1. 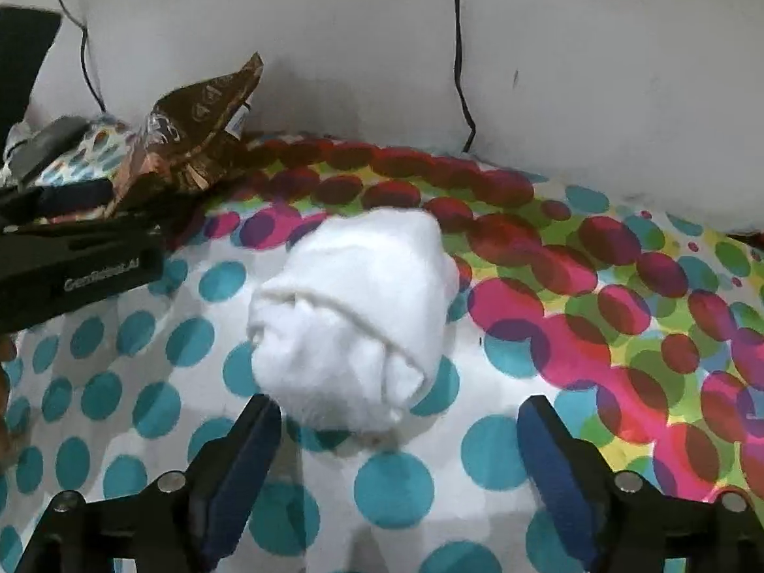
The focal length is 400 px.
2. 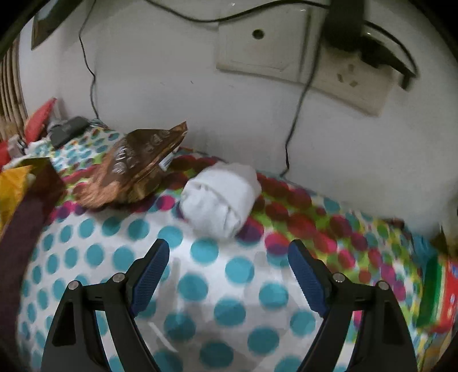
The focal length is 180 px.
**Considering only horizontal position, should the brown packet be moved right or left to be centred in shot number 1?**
right

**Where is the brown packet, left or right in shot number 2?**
left

